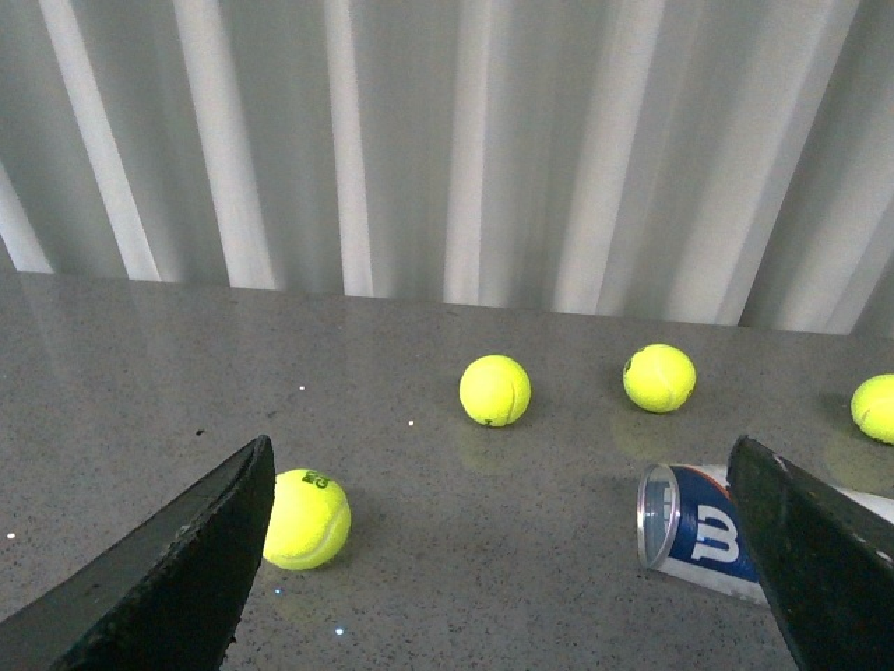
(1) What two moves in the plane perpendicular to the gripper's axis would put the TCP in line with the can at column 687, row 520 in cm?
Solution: 15.2 cm right; 21.6 cm down.
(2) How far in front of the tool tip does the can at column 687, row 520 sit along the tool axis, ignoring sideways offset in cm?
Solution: 18.2 cm.
